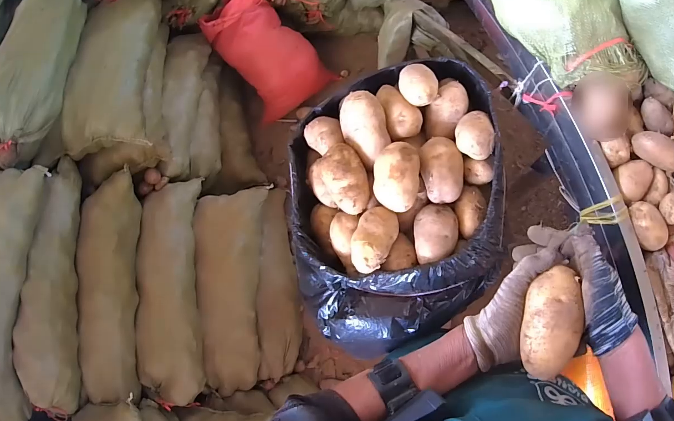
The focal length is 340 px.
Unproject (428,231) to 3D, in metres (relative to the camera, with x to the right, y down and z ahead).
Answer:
(0.146, 0.034, 0.530)

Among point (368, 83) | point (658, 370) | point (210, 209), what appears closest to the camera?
point (658, 370)

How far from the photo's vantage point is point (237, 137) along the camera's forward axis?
1395 mm

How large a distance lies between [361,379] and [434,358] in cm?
7.7

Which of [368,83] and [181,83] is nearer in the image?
[368,83]

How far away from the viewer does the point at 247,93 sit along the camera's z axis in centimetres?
151.3

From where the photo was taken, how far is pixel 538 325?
26.6 centimetres

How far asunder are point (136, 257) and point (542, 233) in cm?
107.1

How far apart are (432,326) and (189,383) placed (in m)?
0.759

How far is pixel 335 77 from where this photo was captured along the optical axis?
56.38 inches

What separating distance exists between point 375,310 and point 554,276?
33.4 centimetres

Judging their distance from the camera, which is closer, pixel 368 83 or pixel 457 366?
pixel 457 366

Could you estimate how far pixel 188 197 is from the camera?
1042 millimetres

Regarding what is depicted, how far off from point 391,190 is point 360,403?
1.067ft

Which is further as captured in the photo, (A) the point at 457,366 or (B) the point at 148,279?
(B) the point at 148,279

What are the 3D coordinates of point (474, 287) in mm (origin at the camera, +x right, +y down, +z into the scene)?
(241, 136, 554)

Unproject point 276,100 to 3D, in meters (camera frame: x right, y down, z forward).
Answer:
(-0.262, -0.453, 1.341)

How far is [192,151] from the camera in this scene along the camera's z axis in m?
1.158

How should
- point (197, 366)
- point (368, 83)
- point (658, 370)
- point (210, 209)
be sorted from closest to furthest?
point (658, 370) < point (368, 83) < point (197, 366) < point (210, 209)

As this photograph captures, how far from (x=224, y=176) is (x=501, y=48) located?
43.77 inches

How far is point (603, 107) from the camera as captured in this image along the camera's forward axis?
14.58 inches

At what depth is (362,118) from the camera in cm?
56.4

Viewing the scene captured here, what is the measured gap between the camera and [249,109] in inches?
58.95
